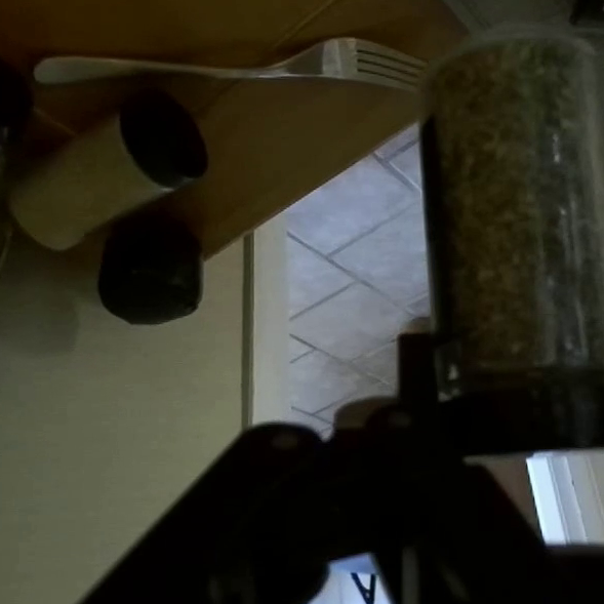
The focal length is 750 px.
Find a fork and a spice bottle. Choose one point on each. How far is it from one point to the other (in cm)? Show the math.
Fork: pixel (357, 59), depth ≈ 34.1 cm
Spice bottle: pixel (530, 283), depth ≈ 15.1 cm
Gap in the image plane ≈ 11.1 cm
Depth gap = 34.1 − 15.1 = 19.0 cm
Total distance = √(gap in the image plane² + depth gap²) = √(11.1² + 19.0²) = 22.0 cm
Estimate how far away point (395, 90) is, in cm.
36.3
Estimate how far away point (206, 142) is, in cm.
37.8
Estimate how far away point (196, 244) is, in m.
0.431
